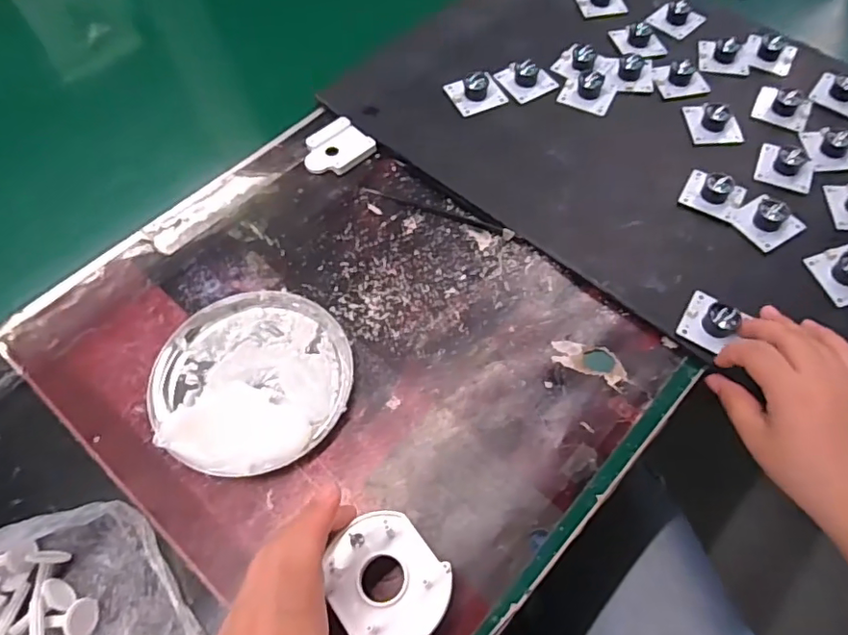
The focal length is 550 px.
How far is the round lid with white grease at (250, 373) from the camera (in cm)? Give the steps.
Edges: (146, 387), (353, 387)
True span ≈ 13.7 cm
Span in pixels = 353 − 146 = 207 px
Distance from the camera = focal length × true span ÷ span in pixels = 550 × 13.7 ÷ 207 = 36.4 cm
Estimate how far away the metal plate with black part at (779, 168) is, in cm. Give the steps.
Edges: (757, 160), (813, 174)
True span ≈ 4.7 cm
Span in pixels = √((813 − 757)² + (174 − 160)²) = 58 px
Distance from the camera = focal length × true span ÷ span in pixels = 550 × 4.7 ÷ 58 = 44.6 cm
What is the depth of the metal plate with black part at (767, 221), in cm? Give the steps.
Edges: (744, 202), (784, 245)
True span ≈ 4.4 cm
Span in pixels = √((784 − 744)² + (245 − 202)²) = 59 px
Distance from the camera = focal length × true span ÷ span in pixels = 550 × 4.4 ÷ 59 = 41.0 cm
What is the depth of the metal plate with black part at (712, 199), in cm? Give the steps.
Edges: (684, 184), (741, 205)
True span ≈ 4.7 cm
Span in pixels = √((741 − 684)² + (205 − 184)²) = 61 px
Distance from the camera = focal length × true span ÷ span in pixels = 550 × 4.7 ÷ 61 = 42.4 cm
